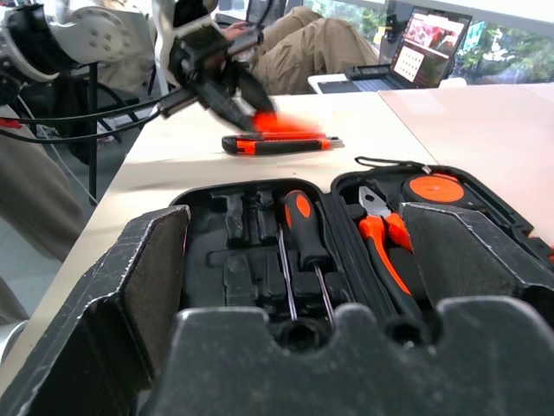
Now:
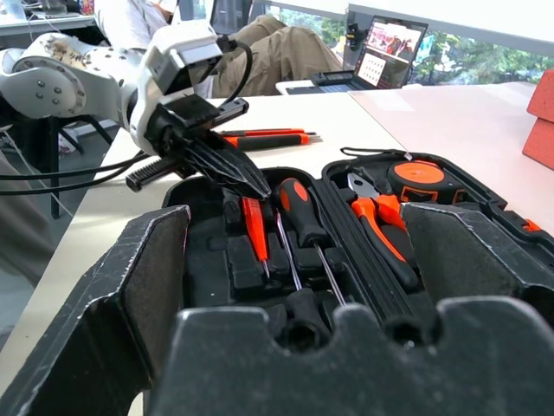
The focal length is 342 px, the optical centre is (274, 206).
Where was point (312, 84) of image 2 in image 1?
[345, 78]
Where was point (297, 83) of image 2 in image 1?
[330, 77]
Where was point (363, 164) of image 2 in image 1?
[377, 176]
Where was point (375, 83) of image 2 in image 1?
[411, 79]
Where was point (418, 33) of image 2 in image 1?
[461, 25]
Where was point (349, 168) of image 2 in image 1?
[361, 181]
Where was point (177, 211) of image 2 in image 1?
on the gripper
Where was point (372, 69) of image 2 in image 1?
[409, 64]
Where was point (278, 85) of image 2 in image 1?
[310, 79]
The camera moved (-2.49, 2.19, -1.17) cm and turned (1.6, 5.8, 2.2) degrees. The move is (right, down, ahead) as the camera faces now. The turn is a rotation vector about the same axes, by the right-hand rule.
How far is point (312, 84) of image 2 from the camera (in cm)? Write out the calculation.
Match in image 1: (345, 78)
Lens distortion: small
Without the rotation = (345, 78) rotated by (-1.6, -5.8, -2.2) degrees = (304, 89)
Shift in x = 304 - 312 = -8 px, too small to triangulate
Estimated depth ≈ 114.6 cm
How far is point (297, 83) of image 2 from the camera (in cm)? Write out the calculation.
Match in image 1: (330, 77)
Lens distortion: small
Without the rotation = (330, 77) rotated by (-1.6, -5.8, -2.2) degrees = (290, 88)
Shift in x = 290 - 297 = -7 px, too small to triangulate
Estimated depth ≈ 116.9 cm
